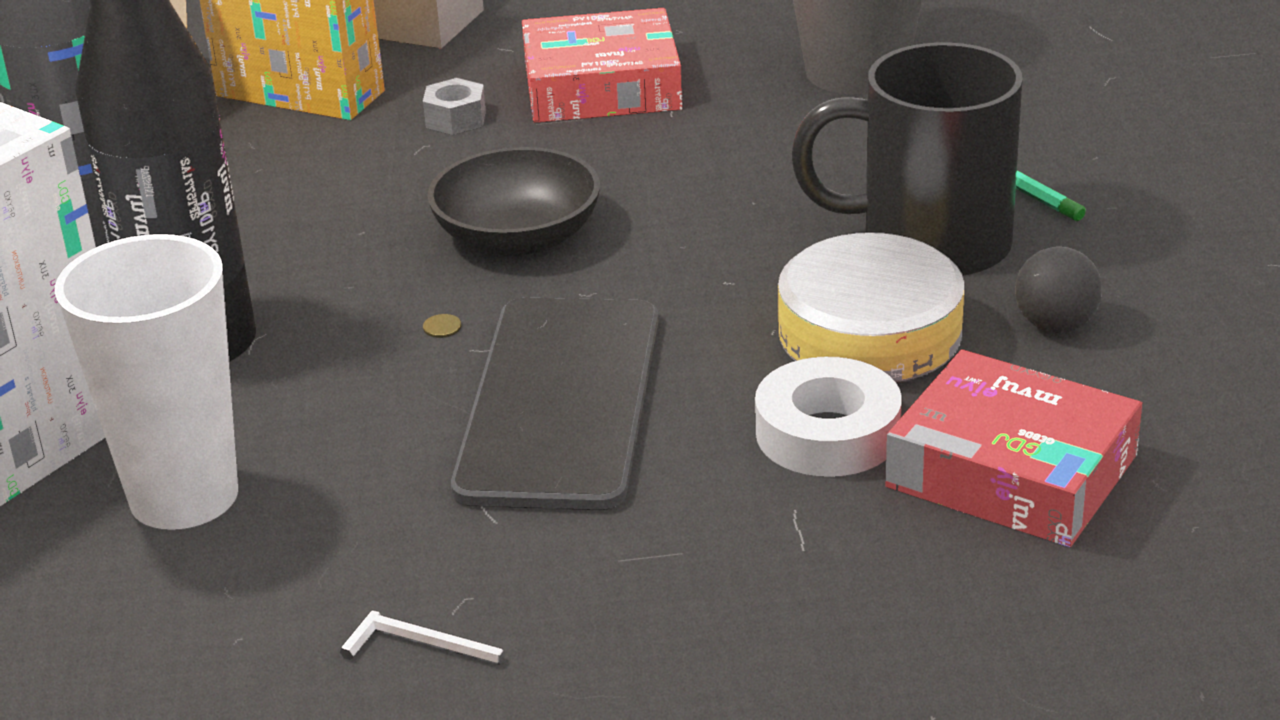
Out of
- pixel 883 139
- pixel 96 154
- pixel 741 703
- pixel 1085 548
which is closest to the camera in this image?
pixel 741 703

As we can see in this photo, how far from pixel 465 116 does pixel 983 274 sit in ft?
1.035

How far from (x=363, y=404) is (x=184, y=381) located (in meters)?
0.129

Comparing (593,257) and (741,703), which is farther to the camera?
(593,257)

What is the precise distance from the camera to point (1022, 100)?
1193 mm

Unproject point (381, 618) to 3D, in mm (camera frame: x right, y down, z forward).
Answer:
(-102, 102, 842)

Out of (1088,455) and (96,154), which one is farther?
(96,154)

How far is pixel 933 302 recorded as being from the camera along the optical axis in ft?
3.149

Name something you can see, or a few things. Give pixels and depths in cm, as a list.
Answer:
- mug [931,151]: 100.5 cm
- hex key [418,637]: 83.4 cm

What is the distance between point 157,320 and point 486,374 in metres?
0.184

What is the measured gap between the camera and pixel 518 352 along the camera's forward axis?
3.246 feet

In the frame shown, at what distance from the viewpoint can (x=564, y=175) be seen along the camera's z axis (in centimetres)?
110.9

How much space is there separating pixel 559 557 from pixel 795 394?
0.446 ft

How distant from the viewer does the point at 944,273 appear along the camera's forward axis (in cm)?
98.0

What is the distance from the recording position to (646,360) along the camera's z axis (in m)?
0.980

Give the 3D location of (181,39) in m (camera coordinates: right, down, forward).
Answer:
(-0.200, -0.140, 0.933)

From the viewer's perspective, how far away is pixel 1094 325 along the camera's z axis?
3.286ft

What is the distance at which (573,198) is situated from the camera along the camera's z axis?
110.2 cm
